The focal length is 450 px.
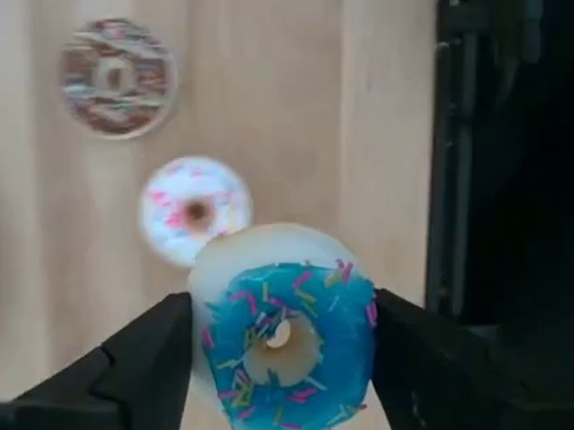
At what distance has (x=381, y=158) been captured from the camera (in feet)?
0.722

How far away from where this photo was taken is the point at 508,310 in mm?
240

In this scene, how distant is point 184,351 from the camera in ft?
0.290

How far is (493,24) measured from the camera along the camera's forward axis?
19.9cm

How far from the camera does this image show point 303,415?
9.4 cm

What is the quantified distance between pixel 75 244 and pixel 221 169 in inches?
3.02

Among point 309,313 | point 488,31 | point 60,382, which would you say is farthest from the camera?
point 488,31

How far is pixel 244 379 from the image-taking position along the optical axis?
0.092 metres

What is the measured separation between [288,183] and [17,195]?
12.4cm

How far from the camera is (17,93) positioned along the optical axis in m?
0.183

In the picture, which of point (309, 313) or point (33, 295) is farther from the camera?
point (33, 295)

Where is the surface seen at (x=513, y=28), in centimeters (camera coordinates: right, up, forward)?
(8.7, 7.3, 18.7)

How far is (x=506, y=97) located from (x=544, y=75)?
2.8cm

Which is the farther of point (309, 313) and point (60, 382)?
point (309, 313)

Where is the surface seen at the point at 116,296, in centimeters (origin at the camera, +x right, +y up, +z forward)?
(-8.1, -3.9, 20.3)

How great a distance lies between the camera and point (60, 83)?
0.173 meters

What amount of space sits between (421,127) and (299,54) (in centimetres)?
6.7
